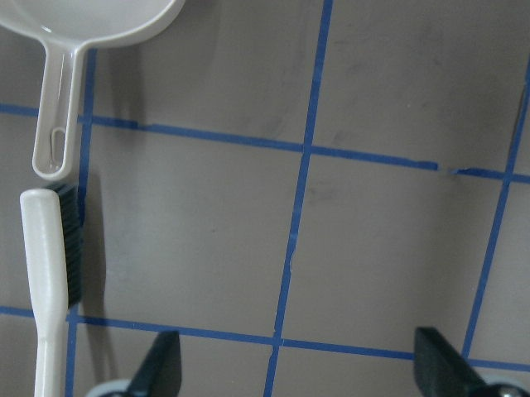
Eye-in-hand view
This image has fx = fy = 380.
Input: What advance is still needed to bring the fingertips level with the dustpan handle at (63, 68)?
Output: ~22.7 cm
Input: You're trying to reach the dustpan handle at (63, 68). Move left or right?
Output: left
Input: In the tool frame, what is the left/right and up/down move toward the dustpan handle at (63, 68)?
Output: left 21.1 cm and up 16.5 cm
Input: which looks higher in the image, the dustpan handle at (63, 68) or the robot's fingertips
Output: the dustpan handle at (63, 68)
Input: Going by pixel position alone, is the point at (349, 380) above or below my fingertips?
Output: below
